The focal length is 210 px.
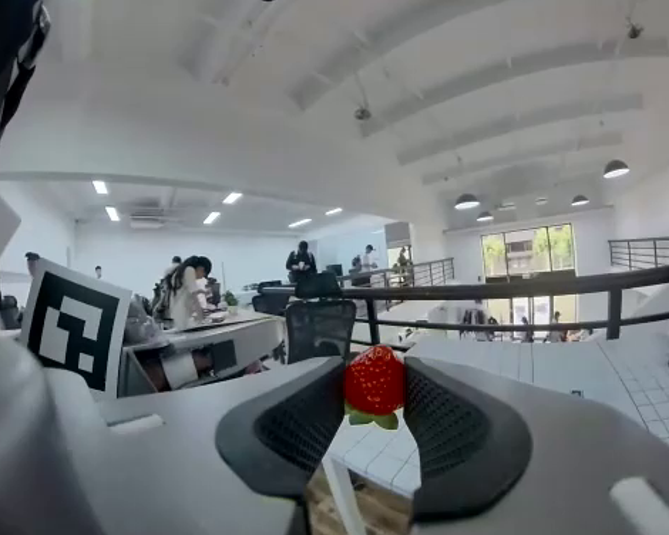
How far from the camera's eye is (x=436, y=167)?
15.642 ft

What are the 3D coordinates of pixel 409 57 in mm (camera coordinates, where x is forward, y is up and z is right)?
(1867, 2644, 823)

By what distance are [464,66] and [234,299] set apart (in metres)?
4.275

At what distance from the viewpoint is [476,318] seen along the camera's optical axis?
6.185 m

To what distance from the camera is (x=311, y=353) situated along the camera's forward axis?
4.553 ft

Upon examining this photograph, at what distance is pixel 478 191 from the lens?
525.6 cm

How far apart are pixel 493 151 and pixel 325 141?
3.964 meters

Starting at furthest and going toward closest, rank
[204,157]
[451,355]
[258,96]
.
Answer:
[258,96] > [204,157] > [451,355]

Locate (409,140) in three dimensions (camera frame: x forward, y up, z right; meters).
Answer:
(3.877, 2.705, 1.508)

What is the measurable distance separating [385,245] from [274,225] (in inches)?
141.16

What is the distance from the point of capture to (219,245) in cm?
668.4

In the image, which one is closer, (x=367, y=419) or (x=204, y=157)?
(x=367, y=419)

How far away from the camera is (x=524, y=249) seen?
5.041m

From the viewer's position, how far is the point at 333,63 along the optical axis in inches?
78.20

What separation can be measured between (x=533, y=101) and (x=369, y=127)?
3100 millimetres

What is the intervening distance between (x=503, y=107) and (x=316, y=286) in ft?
14.236

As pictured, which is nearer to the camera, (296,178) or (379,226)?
(296,178)

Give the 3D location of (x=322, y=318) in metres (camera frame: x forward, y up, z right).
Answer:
(1.470, -0.345, -0.086)

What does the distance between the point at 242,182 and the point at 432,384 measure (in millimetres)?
2702

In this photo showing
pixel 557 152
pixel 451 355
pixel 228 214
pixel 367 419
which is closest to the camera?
pixel 367 419

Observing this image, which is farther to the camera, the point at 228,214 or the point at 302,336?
the point at 228,214

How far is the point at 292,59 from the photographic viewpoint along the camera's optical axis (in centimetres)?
188.6

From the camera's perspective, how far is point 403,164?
4.561 m
